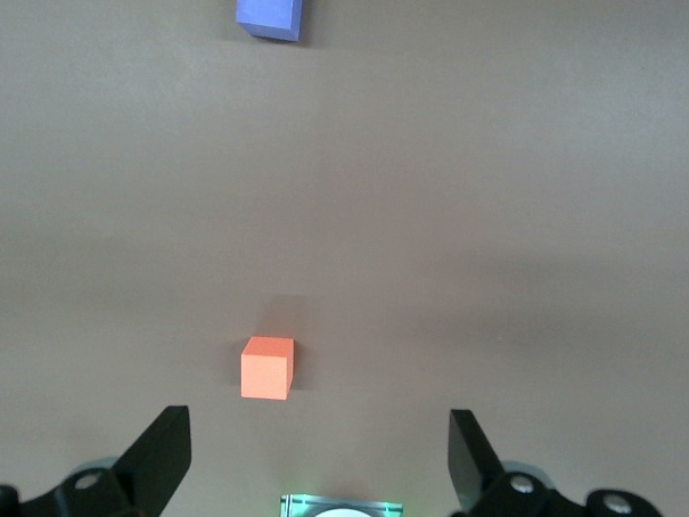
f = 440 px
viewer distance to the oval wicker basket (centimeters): Not in the image
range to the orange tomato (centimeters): Orange tomato not found
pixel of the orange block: (267, 367)
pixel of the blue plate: Blue plate not visible
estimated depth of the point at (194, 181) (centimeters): 57.9
